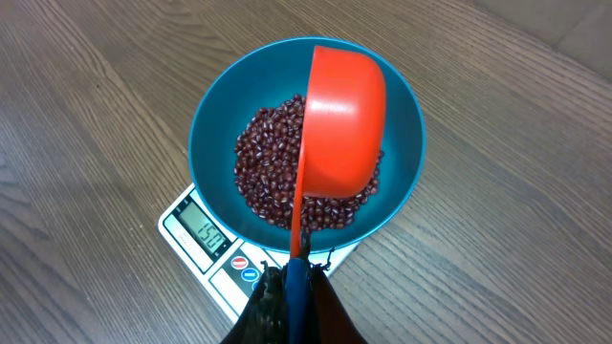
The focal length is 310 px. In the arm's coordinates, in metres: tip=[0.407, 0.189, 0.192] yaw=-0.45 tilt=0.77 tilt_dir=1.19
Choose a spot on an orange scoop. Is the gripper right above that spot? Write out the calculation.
Orange scoop: pixel (342, 130)
Where the gripper would land: (317, 282)
Offset right in the picture ≈ 0.015 m
Offset up in the picture ≈ 0.059 m
Picture right, in the arm's axes = (cos(yaw), sin(yaw)) = (cos(-0.45), sin(-0.45)) = (0.900, -0.435)
Picture up, in the arm's axes = (-sin(yaw), cos(yaw)) = (0.435, 0.900)
Move = offset right · picture right + offset up · picture up = 0.015 · (0.900, -0.435) + 0.059 · (0.435, 0.900) = (0.039, 0.047) m
Target = tip + move = (0.407, 0.189) + (0.039, 0.047) = (0.446, 0.236) m
Distance to move = √(0.039² + 0.047²) = 0.061 m
Lined up (within 0.02 m)? 0.061 ≥ 0.02, so no
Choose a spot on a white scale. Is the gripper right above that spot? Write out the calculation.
White scale: pixel (222, 258)
Where the gripper would land: (317, 282)
Offset right in the picture ≈ -0.085 m
Offset up in the picture ≈ 0.020 m
Picture right, in the arm's axes = (cos(yaw), sin(yaw)) = (cos(-0.45), sin(-0.45)) = (0.900, -0.435)
Picture up, in the arm's axes = (-sin(yaw), cos(yaw)) = (0.435, 0.900)
Move = offset right · picture right + offset up · picture up = -0.085 · (0.900, -0.435) + 0.020 · (0.435, 0.900) = (-0.068, 0.055) m
Target = tip + move = (0.407, 0.189) + (-0.068, 0.055) = (0.339, 0.244) m
Distance to move = √((-0.068)² + 0.055²) = 0.087 m
Lined up (within 0.02 m)? 0.087 ≥ 0.02, so no
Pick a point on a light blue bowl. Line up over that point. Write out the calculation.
Light blue bowl: pixel (260, 81)
Where the gripper would land: (317, 282)
Offset right in the picture ≈ -0.047 m
Offset up in the picture ≈ 0.164 m
Picture right, in the arm's axes = (cos(yaw), sin(yaw)) = (cos(-0.45), sin(-0.45)) = (0.900, -0.435)
Picture up, in the arm's axes = (-sin(yaw), cos(yaw)) = (0.435, 0.900)
Move = offset right · picture right + offset up · picture up = -0.047 · (0.900, -0.435) + 0.164 · (0.435, 0.900) = (0.029, 0.168) m
Target = tip + move = (0.407, 0.189) + (0.029, 0.168) = (0.436, 0.357) m
Distance to move = √(0.029² + 0.168²) = 0.170 m
Lined up before the move (within 0.02 m)? 0.170 ≥ 0.02, so no
